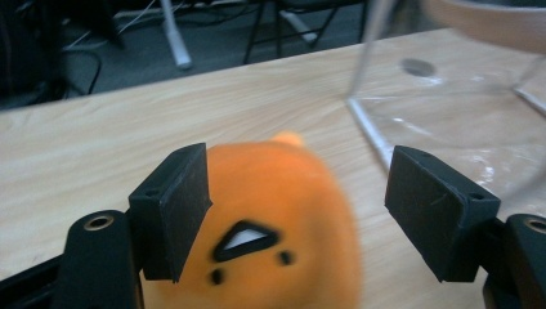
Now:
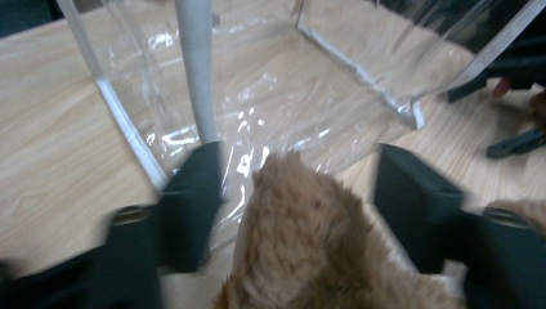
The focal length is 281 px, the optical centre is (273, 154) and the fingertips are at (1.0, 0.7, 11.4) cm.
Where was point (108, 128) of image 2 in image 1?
[356, 134]
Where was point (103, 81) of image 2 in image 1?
[354, 100]
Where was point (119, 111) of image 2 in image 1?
[368, 123]
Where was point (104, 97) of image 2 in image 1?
[355, 111]
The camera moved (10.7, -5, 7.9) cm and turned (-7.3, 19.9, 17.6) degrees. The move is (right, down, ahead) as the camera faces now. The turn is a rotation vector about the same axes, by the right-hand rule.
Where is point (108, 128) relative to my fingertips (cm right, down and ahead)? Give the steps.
Match in image 1: (356, 134)
Lens distortion: small
Corrected for the turn = (356, 134) rotated by (7.3, -19.9, -17.6) degrees = (243, 90)
Shift in x = 243 - 108 = 135 px
Pixels from centre = 243 - 273 = -30 px
Depth = (focal length × move right - pixels from centre × move ahead) / shift = (281 × 10.7 - (-30) × 7.9) / 135 = (3006.7 - (-237)) / 135 = 3243.7 / 135 = 24.0 cm
Right of the camera = (x - centre x) × depth / focal length = (108 - 273) × 24.0 / 281 = -14.1 cm
Down from the camera = (y - centre y) × depth / focal length = (128 - 154) × 24.0 / 281 = -2.2 cm
From the fingertips = (right, down, depth) - fingertips = (-14.1, -2.2, 24.0) - (1.0, 0.7, 11.4) = (-15.1, -2.9, 12.6) cm
If I closed now, would that point be between the fingertips? no
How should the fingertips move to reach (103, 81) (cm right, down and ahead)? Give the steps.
Match in image 1: (354, 100)
Lens distortion: small
Corrected for the turn = (354, 100) rotated by (7.3, -19.9, -17.6) degrees = (231, 57)
Shift in x = 231 - 103 = 128 px
Pixels from centre = 231 - 273 = -42 px
Depth = (focal length × move right - pixels from centre × move ahead) / shift = (281 × 10.7 - (-42) × 7.9) / 128 = (3006.7 - (-331.8)) / 128 = 3338.5 / 128 = 26.1 cm
Right of the camera ≈ -15.9 cm
Down from the camera ≈ -6.9 cm
From the fingertips = (right, down, depth) - fingertips = (-15.9, -6.9, 26.1) - (1.0, 0.7, 11.4) = (-16.9, -7.6, 14.7) cm
If I closed now, would that point be between the fingertips? no
